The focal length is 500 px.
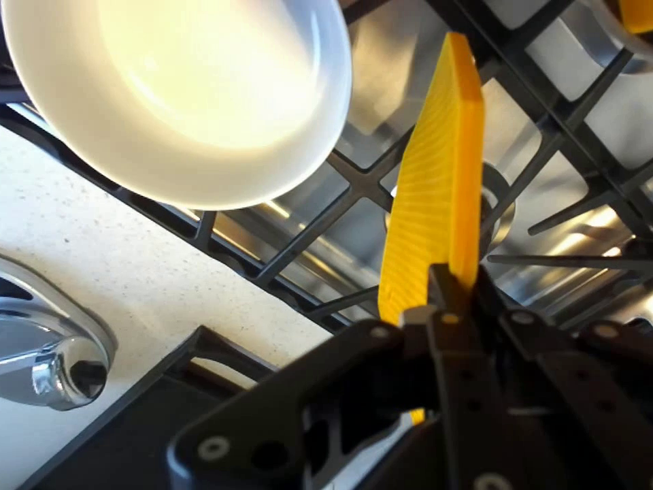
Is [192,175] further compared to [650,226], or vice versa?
[650,226]

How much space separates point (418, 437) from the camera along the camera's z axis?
0.09 m

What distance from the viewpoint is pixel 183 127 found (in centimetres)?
35.2

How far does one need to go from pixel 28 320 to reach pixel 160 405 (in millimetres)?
173

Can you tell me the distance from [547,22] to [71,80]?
29.4 cm

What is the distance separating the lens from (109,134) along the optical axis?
319 mm

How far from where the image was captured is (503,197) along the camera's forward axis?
394 mm

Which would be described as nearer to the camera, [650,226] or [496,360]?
[496,360]

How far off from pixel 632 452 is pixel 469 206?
9.6 cm

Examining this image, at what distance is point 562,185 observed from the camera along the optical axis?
401mm

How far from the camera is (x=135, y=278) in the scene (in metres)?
0.51

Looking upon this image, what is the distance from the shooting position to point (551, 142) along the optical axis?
363mm

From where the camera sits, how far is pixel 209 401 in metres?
0.59

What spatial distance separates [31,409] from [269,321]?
1.149 ft

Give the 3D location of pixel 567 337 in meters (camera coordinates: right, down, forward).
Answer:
(0.061, 0.023, 0.121)

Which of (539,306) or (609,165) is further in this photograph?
(539,306)

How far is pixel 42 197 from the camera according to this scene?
0.46 m

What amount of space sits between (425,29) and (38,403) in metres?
0.55

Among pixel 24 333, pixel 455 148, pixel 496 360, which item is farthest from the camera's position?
pixel 24 333

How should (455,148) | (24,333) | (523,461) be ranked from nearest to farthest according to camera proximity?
(523,461) < (455,148) < (24,333)

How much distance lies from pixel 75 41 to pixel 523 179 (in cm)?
31.5

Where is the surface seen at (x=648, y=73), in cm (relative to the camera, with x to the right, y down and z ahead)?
(22.6, -12.1, 33.5)

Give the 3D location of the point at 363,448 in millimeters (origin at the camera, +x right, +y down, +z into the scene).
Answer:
(9, 47, 116)
